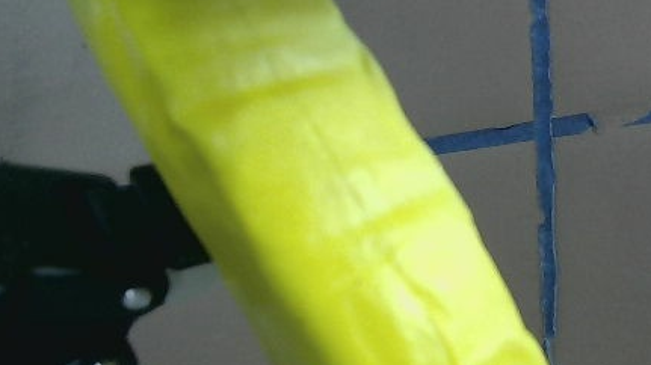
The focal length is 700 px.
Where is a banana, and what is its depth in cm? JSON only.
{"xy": [333, 222], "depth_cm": 11.0}
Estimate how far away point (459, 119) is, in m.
0.366
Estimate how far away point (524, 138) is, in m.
0.351
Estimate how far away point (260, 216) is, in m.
0.107
